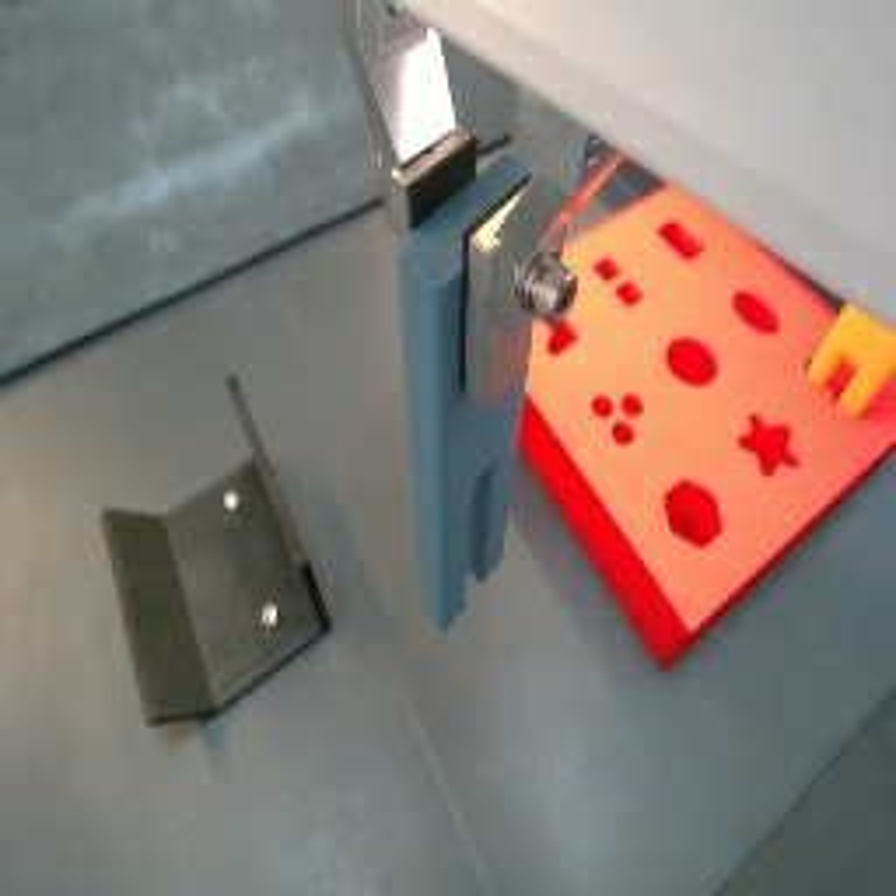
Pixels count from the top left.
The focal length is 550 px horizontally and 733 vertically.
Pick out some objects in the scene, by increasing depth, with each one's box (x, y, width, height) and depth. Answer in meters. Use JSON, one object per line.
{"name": "yellow plastic block", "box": [808, 304, 88, 116], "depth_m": 0.342}
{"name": "black metal bracket", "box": [105, 378, 224, 346], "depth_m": 0.361}
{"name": "red shape sorting board", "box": [522, 189, 374, 476], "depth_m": 0.362}

